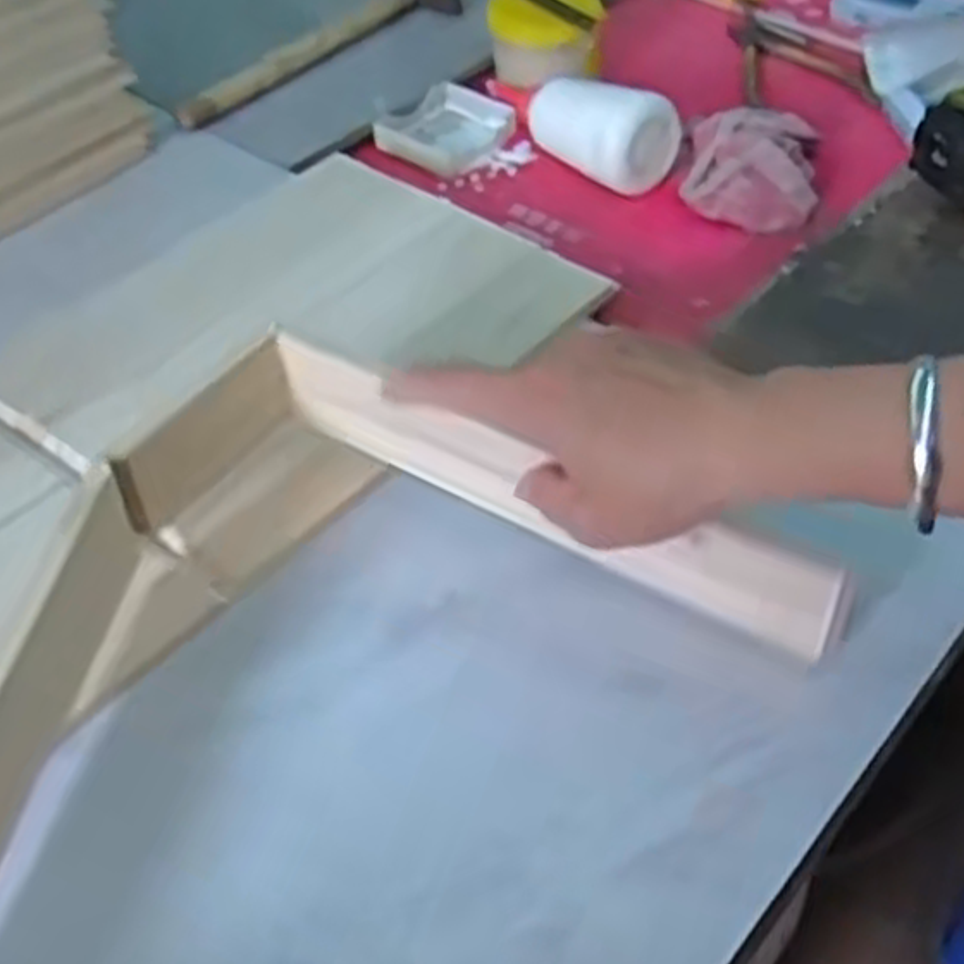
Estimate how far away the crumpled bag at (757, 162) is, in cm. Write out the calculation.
Opposite edges: (678, 193), (818, 194)
Real span ≈ 9.0 cm
Span in the image = √((818 - 678)² + (194 - 193)²) = 140 px
Focal length ≈ 1240 px
Distance from the camera = focal length · real span / span in the image = 1240 · 9.0 / 140 = 79.7 cm
